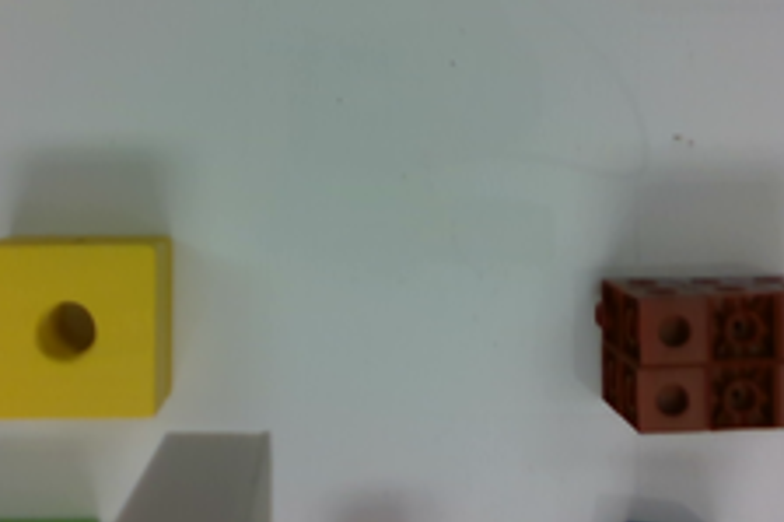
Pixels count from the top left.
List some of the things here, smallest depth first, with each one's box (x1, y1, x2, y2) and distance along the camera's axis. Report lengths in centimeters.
1. brown block: [595, 280, 707, 368]; 29.2 cm
2. brown block: [602, 347, 707, 434]; 29.4 cm
3. brown block: [707, 287, 777, 361]; 29.8 cm
4. brown block: [710, 361, 777, 427]; 29.8 cm

